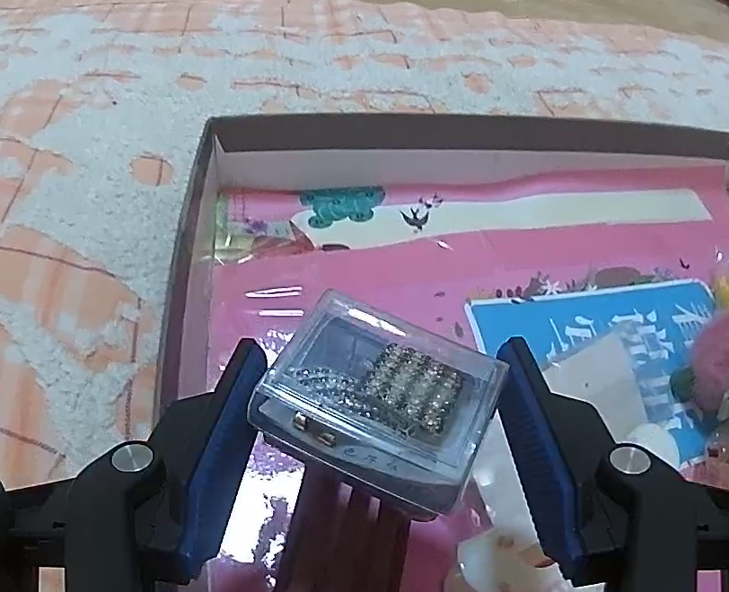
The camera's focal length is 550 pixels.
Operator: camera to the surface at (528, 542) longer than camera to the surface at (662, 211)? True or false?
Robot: false
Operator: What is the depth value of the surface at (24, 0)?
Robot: roughly 39.3cm
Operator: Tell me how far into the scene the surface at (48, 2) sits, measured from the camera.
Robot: roughly 39.0cm
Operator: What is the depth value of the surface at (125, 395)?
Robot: roughly 16.8cm
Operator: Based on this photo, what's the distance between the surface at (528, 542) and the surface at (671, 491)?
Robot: roughly 6.3cm
